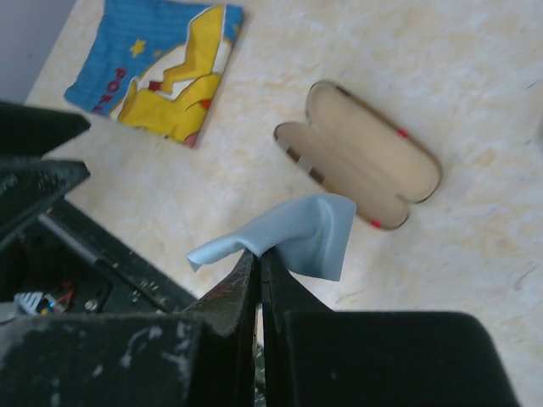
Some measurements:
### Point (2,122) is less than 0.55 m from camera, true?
Yes

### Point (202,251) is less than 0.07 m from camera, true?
No

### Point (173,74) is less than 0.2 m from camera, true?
No

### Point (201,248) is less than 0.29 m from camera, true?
Yes

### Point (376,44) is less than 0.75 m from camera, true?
Yes

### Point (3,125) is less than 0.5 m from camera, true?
Yes

